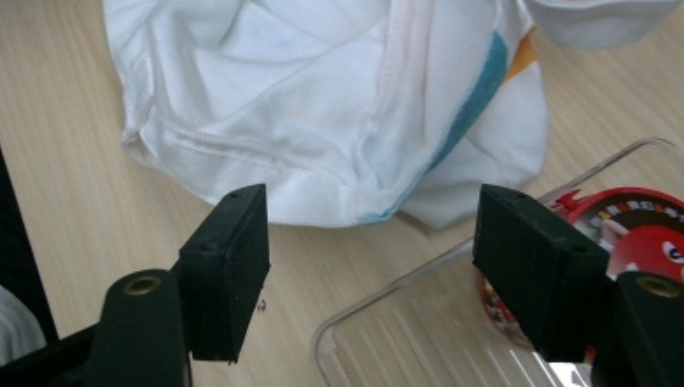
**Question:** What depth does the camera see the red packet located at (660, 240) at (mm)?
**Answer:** 130mm

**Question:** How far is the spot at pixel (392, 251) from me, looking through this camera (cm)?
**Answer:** 21.0cm

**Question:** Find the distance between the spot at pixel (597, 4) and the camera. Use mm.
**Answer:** 150mm

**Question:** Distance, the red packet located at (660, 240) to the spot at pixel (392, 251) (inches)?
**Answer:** 4.5in

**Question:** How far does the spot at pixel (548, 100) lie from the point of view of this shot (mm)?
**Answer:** 239mm

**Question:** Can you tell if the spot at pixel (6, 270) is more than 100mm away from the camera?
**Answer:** yes

